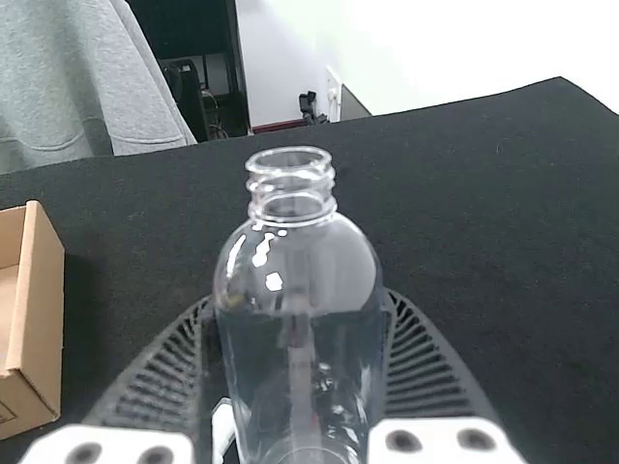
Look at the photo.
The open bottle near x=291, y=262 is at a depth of 10.3 centimeters.
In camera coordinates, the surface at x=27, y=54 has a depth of 55.7 centimeters.
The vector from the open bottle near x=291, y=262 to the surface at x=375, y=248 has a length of 22.3 centimeters.
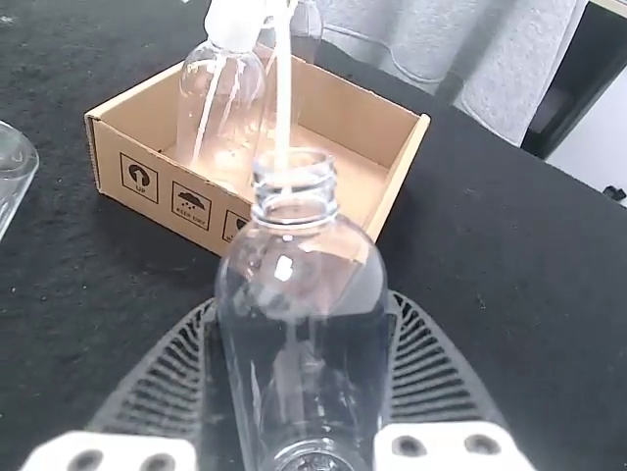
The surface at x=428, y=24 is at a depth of 54.7 centimeters.
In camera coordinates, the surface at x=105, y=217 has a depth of 24.0 centimeters.
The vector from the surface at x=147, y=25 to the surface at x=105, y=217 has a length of 21.8 centimeters.
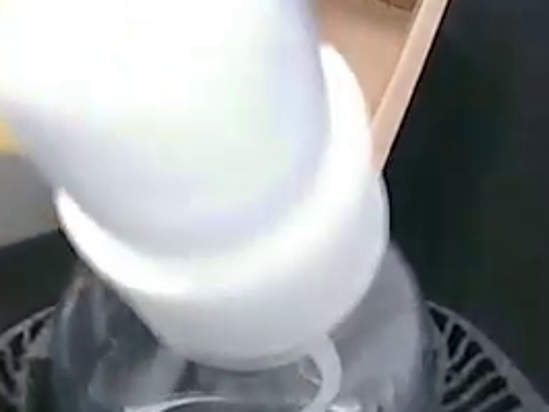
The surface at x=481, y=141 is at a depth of 29.3 centimeters.
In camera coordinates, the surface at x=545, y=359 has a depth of 24.7 centimeters.
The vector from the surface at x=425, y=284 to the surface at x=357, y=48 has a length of 9.3 centimeters.
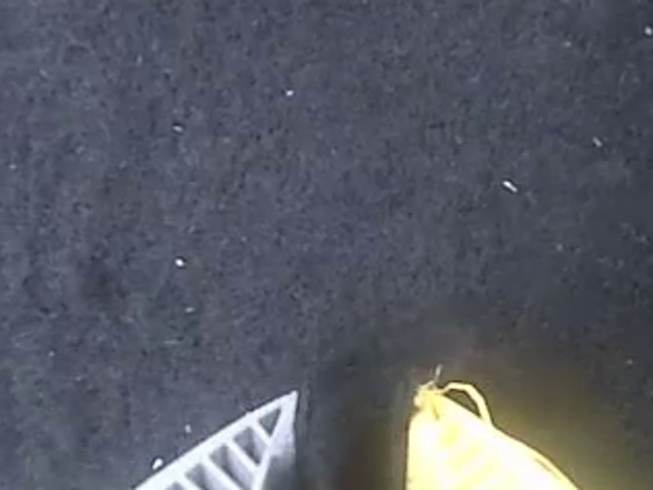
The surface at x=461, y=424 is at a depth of 11.6 centimeters.
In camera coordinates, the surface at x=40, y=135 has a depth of 14.3 centimeters.
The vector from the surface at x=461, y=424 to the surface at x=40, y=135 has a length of 7.5 centimeters.
